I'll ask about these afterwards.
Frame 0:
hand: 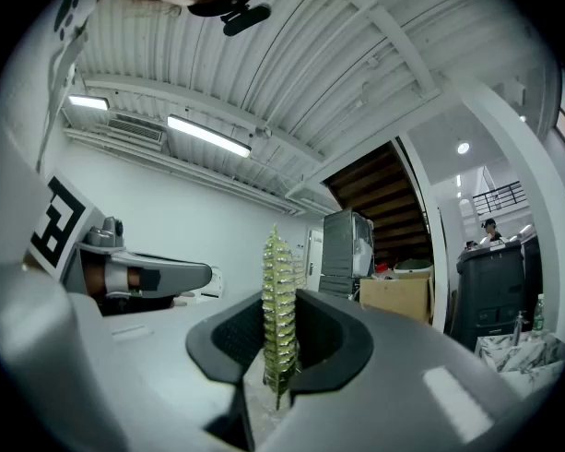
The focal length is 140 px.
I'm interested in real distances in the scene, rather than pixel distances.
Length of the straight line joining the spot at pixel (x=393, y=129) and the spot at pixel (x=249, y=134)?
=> Estimated: 186 cm.
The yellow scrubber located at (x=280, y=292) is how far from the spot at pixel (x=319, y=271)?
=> approx 386 cm
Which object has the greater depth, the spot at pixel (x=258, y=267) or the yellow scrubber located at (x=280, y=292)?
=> the spot at pixel (x=258, y=267)
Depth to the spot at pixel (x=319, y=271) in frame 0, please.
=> Estimated at 362 cm.
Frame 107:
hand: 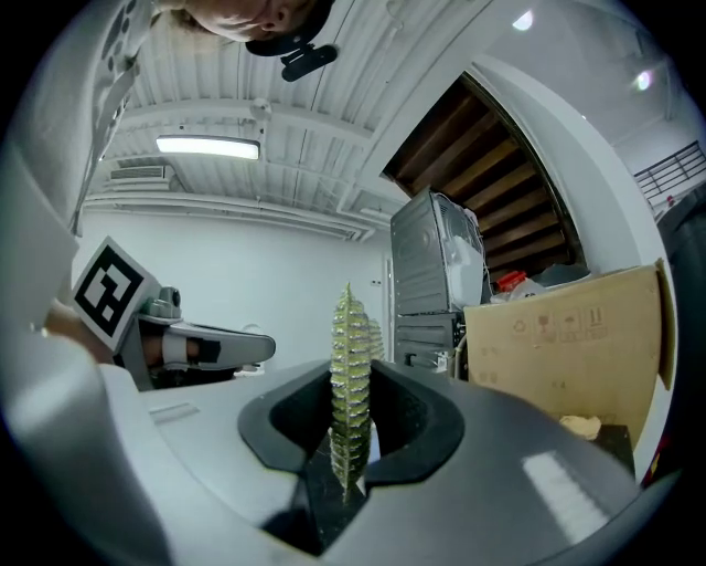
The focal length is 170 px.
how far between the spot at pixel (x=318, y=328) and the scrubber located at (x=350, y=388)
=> Best guess: 245 cm.
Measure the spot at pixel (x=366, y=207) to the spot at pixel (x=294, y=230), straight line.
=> About 119 cm apart.
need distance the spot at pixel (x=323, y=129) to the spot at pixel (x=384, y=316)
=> Straight line: 273 cm.
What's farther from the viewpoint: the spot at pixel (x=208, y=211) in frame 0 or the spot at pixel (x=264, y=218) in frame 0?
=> The spot at pixel (x=264, y=218) in frame 0, I'd say.
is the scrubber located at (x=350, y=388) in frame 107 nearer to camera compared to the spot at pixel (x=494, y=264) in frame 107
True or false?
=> True
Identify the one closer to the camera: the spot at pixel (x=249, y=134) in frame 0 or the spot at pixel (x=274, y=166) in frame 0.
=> the spot at pixel (x=249, y=134) in frame 0
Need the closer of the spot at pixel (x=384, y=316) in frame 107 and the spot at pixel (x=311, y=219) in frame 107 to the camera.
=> The spot at pixel (x=311, y=219) in frame 107.
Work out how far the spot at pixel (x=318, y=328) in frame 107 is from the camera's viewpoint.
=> Looks like 236 cm.
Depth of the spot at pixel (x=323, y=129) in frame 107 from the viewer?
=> Around 121 cm.
